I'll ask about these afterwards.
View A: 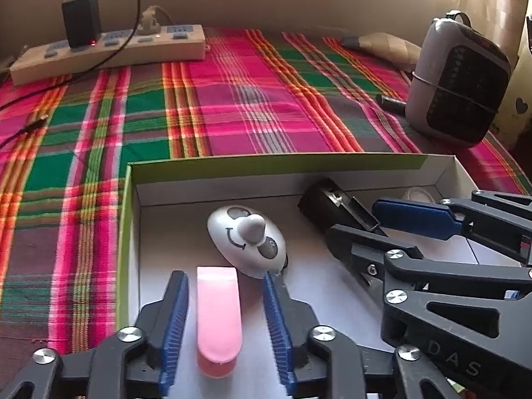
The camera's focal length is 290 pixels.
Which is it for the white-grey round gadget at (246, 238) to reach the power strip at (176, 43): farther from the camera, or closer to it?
farther
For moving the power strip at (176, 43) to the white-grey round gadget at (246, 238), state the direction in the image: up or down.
down
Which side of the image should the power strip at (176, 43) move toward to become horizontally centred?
right
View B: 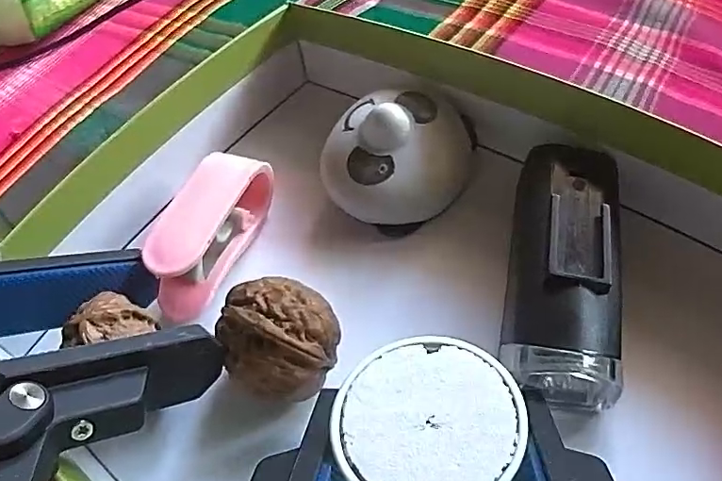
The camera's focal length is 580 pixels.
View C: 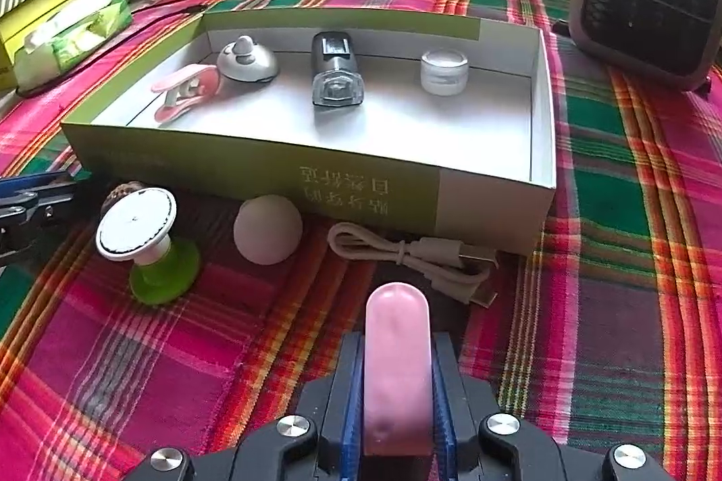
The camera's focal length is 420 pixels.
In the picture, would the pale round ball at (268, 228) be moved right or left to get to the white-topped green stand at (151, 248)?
left
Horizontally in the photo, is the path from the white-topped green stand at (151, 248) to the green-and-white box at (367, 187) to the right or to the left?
right
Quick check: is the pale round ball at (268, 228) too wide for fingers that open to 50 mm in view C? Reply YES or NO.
NO
